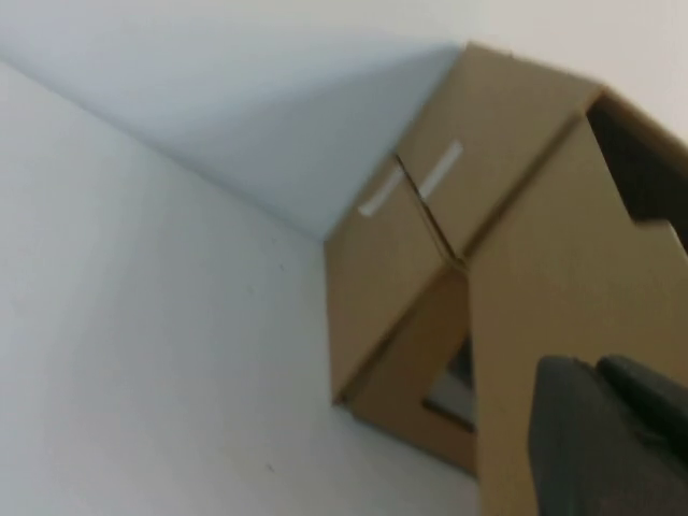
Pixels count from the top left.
depth of the surface at [445, 334]
In centimeters, please. A rough figure will do. Return JSON. -> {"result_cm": 45}
Farther one, the surface at [191, 411] or the surface at [44, 120]? Return JSON. -> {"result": "surface at [44, 120]"}
Distance of the surface at [191, 411] relative to the surface at [101, 45], in centimeters? A rough figure will do. Return JSON. -> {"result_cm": 47}
How far does the surface at [640, 24] lie from the point of view of this shot, in centimeters? A rough figure will do. Return JSON. -> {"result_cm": 70}
Depth of the surface at [101, 45] from the viewer, in centimeters? A rough figure will do. Return JSON. -> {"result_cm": 69}
